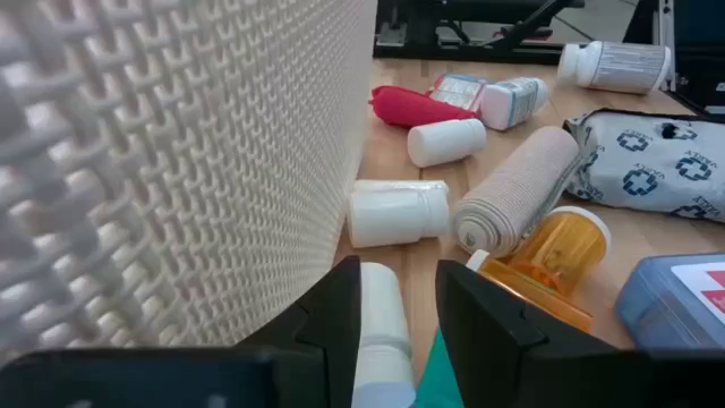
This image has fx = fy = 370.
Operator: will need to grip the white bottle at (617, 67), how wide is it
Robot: 60mm
